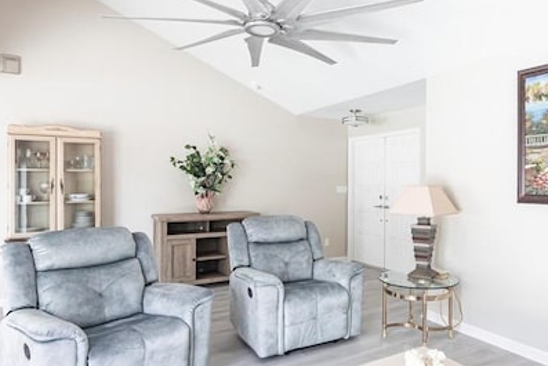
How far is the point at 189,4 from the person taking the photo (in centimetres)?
418

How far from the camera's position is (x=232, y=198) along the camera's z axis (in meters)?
5.69

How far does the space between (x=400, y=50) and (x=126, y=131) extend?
334 cm

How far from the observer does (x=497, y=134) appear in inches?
116

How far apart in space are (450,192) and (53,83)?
4.33m

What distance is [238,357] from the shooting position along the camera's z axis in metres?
3.00

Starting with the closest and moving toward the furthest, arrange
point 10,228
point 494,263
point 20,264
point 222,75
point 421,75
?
1. point 20,264
2. point 494,263
3. point 421,75
4. point 10,228
5. point 222,75

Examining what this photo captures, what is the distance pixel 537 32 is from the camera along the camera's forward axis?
260cm

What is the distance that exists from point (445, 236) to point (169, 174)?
347cm

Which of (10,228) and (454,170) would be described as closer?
(454,170)

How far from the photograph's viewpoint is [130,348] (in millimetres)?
2203

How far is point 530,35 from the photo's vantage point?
104 inches

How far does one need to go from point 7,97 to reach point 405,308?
463cm

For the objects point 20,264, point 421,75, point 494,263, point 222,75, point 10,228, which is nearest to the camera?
point 20,264

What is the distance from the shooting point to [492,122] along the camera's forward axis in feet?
9.80

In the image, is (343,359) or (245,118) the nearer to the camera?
(343,359)

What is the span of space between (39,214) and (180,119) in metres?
1.87

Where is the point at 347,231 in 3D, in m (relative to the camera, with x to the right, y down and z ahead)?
(1.23, 0.80, 6.46)

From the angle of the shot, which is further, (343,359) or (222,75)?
(222,75)

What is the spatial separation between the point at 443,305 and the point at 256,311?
5.81 feet

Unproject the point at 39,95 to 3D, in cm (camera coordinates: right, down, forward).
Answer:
(-245, -91, 475)

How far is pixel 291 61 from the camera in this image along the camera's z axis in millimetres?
4585

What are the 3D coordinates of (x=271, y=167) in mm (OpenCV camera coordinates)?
(-2, -213, 5923)
